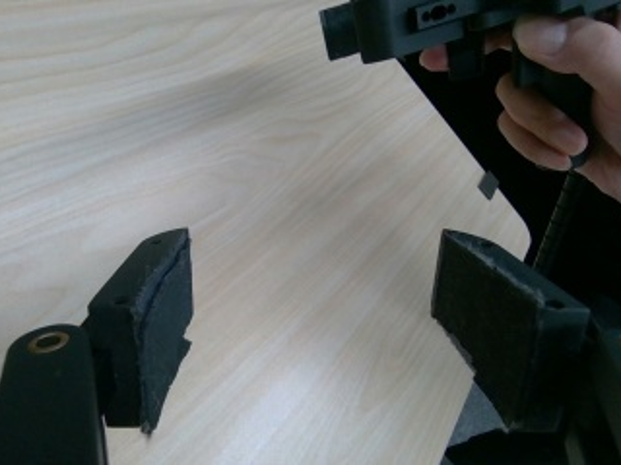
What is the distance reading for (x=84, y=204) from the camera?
0.730 feet

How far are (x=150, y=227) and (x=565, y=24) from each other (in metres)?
0.222

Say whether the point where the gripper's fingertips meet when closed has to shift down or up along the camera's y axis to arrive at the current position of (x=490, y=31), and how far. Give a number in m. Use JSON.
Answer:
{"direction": "up", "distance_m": 0.103}

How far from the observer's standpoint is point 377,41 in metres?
0.164

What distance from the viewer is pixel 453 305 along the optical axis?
0.308 feet

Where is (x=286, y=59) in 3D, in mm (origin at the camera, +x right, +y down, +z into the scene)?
(-23, -159, 384)

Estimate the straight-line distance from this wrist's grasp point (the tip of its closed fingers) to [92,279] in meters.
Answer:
0.149

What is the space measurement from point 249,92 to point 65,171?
164 mm

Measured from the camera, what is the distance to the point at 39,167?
21.6 cm

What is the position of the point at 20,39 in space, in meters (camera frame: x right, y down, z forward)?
(-0.175, -0.117, 0.240)

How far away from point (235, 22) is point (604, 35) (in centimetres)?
28.3

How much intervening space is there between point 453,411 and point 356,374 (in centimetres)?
9.2

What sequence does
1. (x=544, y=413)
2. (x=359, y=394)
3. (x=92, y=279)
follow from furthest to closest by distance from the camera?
(x=359, y=394) → (x=92, y=279) → (x=544, y=413)

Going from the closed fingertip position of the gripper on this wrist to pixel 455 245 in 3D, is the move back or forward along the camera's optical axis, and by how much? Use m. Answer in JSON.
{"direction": "back", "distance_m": 0.021}

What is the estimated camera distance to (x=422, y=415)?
302 mm

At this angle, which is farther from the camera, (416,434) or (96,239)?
(416,434)

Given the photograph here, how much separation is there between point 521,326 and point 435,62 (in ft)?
0.599

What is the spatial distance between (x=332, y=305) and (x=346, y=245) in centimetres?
5.4

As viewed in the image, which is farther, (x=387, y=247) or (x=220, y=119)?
(x=387, y=247)

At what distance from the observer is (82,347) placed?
6.1 centimetres

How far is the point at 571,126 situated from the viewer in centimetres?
21.6

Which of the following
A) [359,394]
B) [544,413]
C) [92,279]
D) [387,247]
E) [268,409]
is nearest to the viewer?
[544,413]

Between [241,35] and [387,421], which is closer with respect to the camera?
[387,421]

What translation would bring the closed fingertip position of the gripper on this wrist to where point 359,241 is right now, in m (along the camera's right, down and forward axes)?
(0.038, -0.001, 0.226)

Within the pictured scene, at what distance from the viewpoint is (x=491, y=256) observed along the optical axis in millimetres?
85

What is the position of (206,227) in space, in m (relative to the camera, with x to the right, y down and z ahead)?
(-0.066, -0.003, 0.262)

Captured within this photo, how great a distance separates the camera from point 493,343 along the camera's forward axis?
80mm
